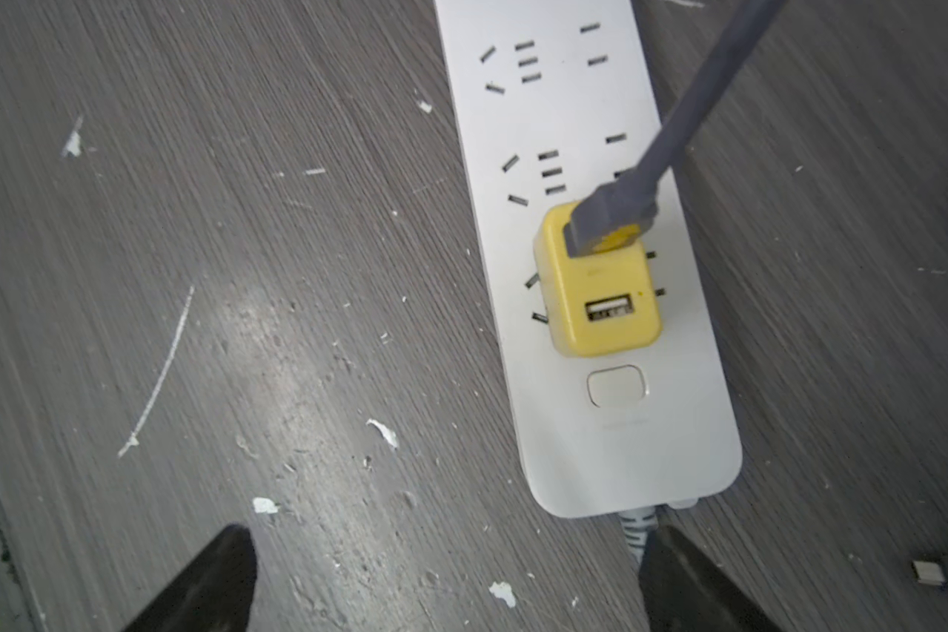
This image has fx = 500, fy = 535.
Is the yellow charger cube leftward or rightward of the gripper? The yellow charger cube? right.
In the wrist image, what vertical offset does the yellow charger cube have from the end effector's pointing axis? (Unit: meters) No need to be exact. Move 0.02m up.
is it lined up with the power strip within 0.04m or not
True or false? false
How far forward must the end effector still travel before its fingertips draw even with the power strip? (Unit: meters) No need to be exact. Around 0.06m forward.
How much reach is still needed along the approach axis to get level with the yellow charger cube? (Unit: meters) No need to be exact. 0.05m ahead.
